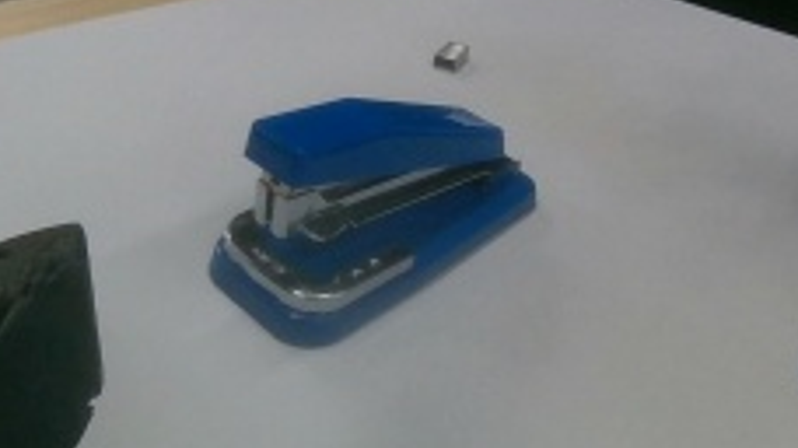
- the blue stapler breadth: 7 centimeters
